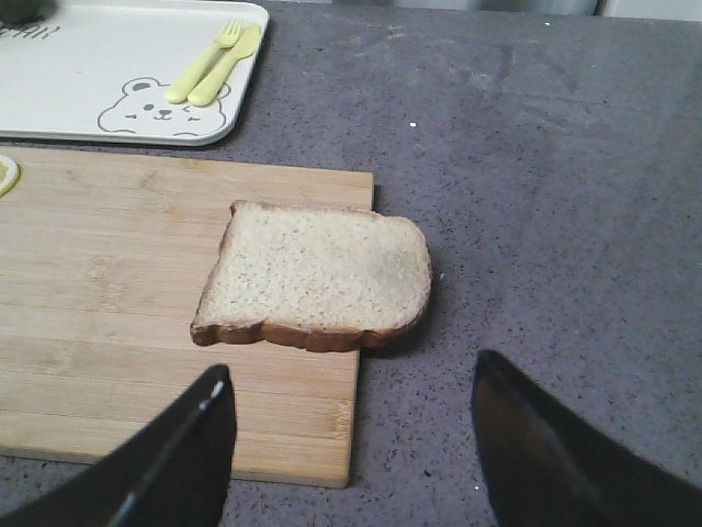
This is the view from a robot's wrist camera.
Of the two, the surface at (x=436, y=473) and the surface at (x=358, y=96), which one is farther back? The surface at (x=358, y=96)
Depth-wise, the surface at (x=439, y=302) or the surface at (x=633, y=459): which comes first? The surface at (x=633, y=459)
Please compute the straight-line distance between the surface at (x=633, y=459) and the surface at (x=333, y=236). 0.288 metres
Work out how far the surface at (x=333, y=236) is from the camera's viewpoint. 0.356 metres
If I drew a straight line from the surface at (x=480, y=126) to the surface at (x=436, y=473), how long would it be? 0.326 metres
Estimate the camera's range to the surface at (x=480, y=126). 0.501 metres
